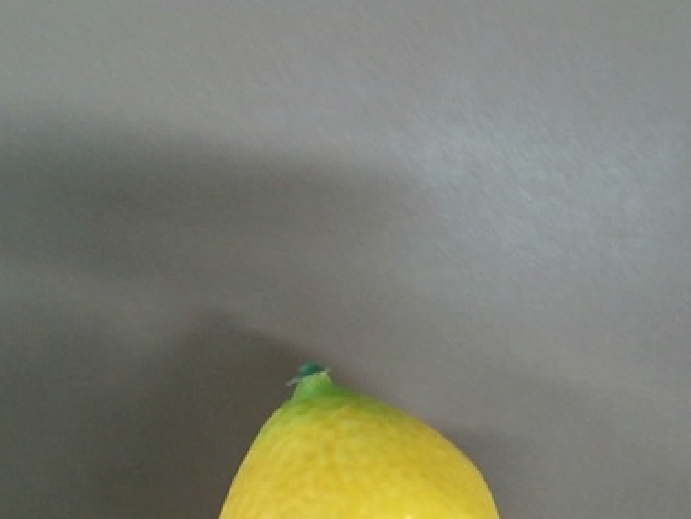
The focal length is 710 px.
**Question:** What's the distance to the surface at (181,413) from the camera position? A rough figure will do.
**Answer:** I'd estimate 21 centimeters.

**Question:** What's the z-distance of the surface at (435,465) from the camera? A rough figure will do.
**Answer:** I'd say 13 centimeters.

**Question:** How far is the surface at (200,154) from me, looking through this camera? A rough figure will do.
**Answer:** The depth is 20 centimeters.

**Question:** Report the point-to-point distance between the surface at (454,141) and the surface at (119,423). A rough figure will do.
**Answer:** I get 12 centimeters.

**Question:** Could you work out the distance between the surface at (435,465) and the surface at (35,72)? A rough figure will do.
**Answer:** Roughly 15 centimeters.

